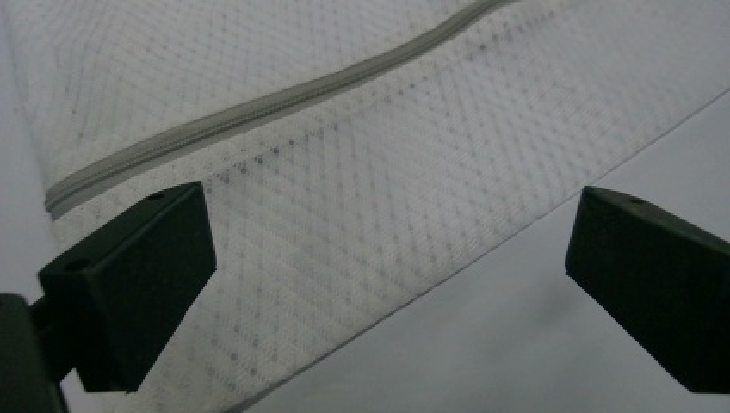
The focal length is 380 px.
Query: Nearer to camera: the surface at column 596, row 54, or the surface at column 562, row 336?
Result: The surface at column 562, row 336.
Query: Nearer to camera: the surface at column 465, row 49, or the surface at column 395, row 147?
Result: The surface at column 395, row 147.
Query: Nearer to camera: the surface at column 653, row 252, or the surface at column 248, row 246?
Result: The surface at column 653, row 252.
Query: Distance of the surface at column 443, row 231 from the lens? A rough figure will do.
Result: 13 cm.
